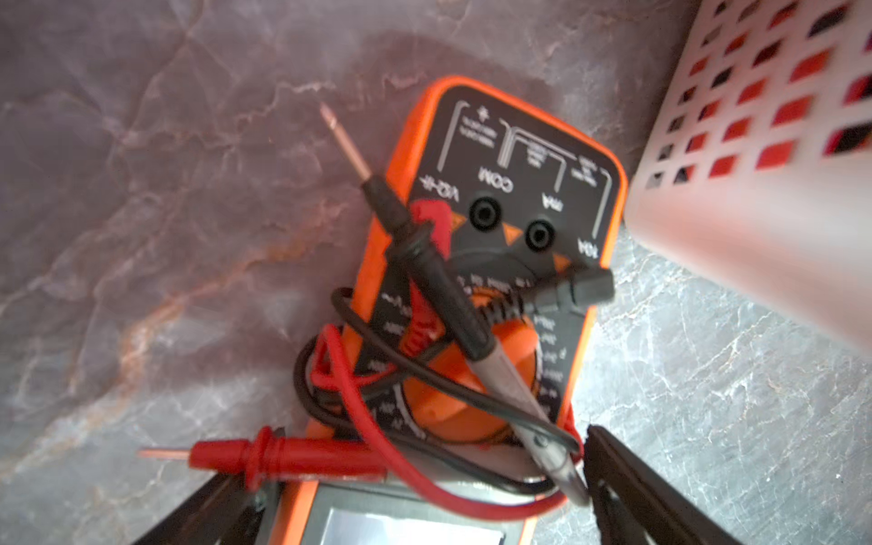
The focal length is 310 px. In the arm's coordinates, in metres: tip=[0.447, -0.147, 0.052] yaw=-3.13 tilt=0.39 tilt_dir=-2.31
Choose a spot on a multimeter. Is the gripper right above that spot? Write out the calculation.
Multimeter: pixel (518, 156)
Where the gripper would land: (409, 380)
Error right in the image ≈ 0.026 m
Error up in the image ≈ 0.082 m
Image right, in the arm's axes = (cos(yaw), sin(yaw)) = (cos(-3.13), sin(-3.13)) = (-1.000, -0.012)
Image up, in the arm's axes = (-sin(yaw), cos(yaw)) = (0.012, -1.000)
Move = error right × image right + error up × image up = 0.026 × (-1.000, -0.012) + 0.082 × (0.012, -1.000) = (-0.025, -0.082) m
Target = tip + move = (0.447, -0.147) + (-0.025, -0.082) = (0.422, -0.229) m
Distance to move = √((-0.025)² + (-0.082)²) = 0.086 m
Lined up (within 0.02 m)? 0.086 ≥ 0.02, so no
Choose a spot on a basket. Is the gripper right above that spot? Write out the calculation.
Basket: pixel (754, 226)
Where the gripper would land: (409, 380)
Error right in the image ≈ 0.079 m
Error up in the image ≈ 0.063 m
Image right, in the arm's axes = (cos(yaw), sin(yaw)) = (cos(-3.13), sin(-3.13)) = (-1.000, -0.012)
Image up, in the arm's axes = (-sin(yaw), cos(yaw)) = (0.012, -1.000)
Move = error right × image right + error up × image up = 0.079 × (-1.000, -0.012) + 0.063 × (0.012, -1.000) = (-0.078, -0.064) m
Target = tip + move = (0.447, -0.147) + (-0.078, -0.064) = (0.369, -0.211) m
Distance to move = √((-0.078)² + (-0.064)²) = 0.101 m
Lined up (within 0.02 m)? 0.101 ≥ 0.02, so no
